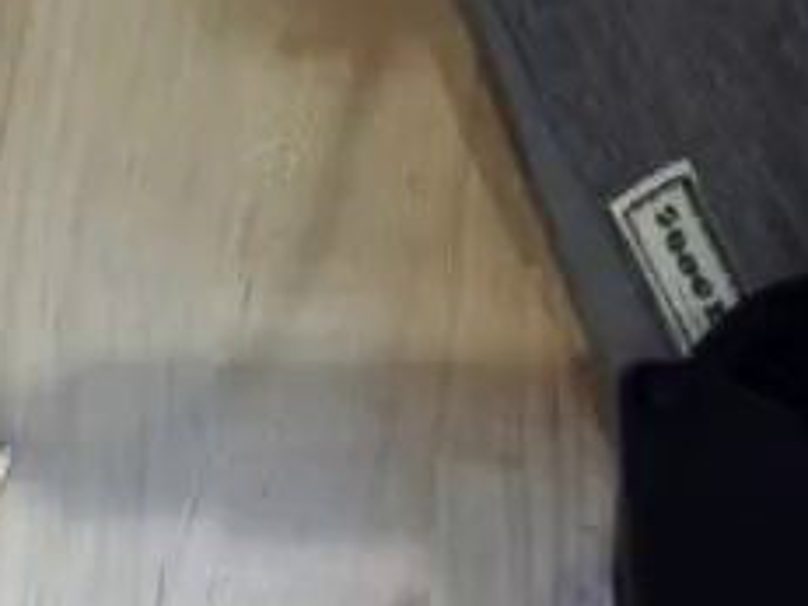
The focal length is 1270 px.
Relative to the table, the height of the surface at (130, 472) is 0 cm.
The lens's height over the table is 26 cm.
